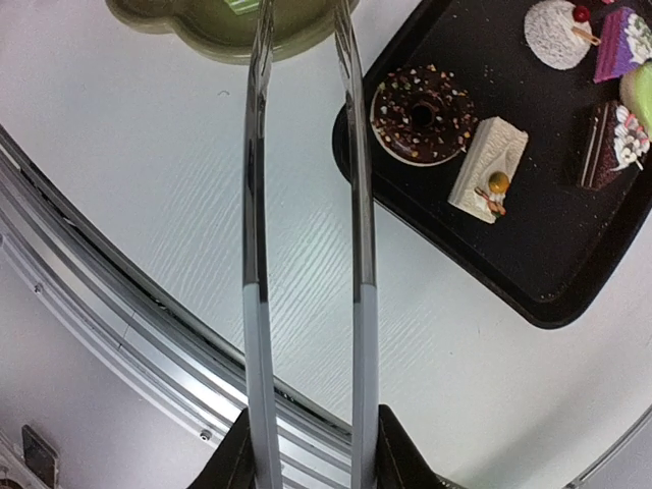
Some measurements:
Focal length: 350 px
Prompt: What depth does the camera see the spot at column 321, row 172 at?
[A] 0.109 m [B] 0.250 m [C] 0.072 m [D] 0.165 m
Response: [B] 0.250 m

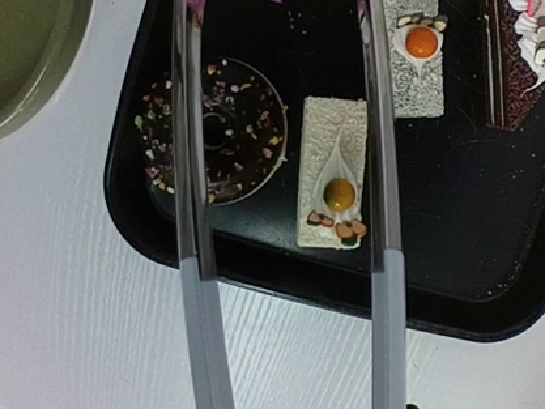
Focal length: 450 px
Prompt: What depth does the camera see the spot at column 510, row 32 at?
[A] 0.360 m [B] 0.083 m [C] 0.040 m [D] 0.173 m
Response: [D] 0.173 m

